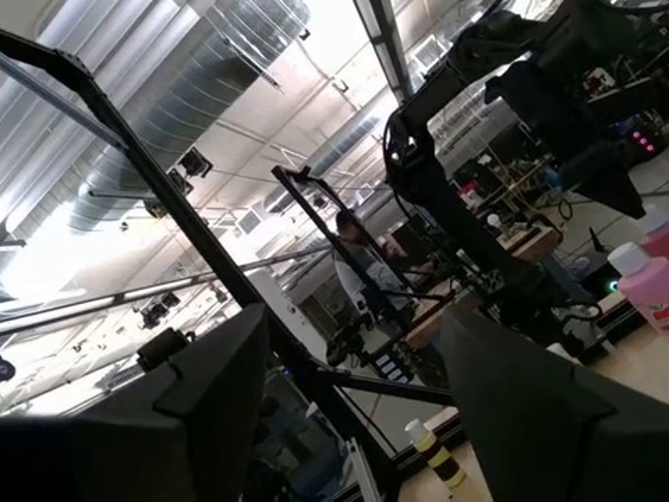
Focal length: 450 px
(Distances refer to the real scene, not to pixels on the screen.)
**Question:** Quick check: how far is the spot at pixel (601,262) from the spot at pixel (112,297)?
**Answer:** 3855 mm

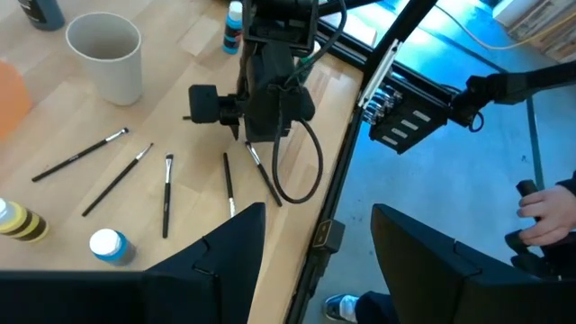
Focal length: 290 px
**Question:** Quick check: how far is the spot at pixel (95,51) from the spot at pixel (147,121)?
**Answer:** 120 mm

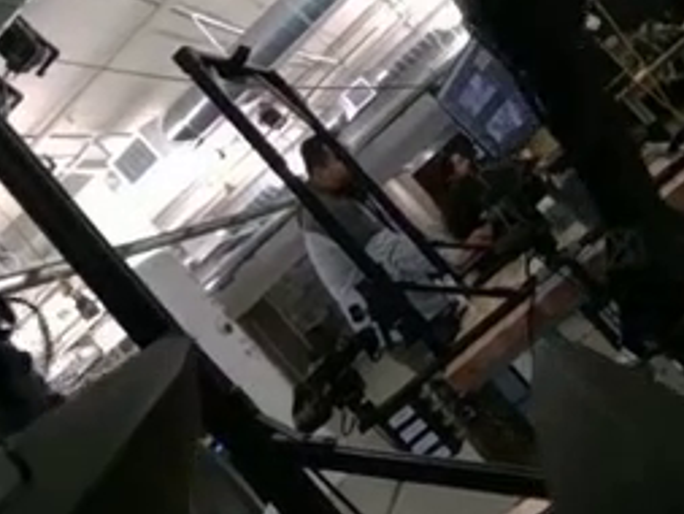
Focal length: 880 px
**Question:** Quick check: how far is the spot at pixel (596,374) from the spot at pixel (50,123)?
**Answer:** 4830 mm

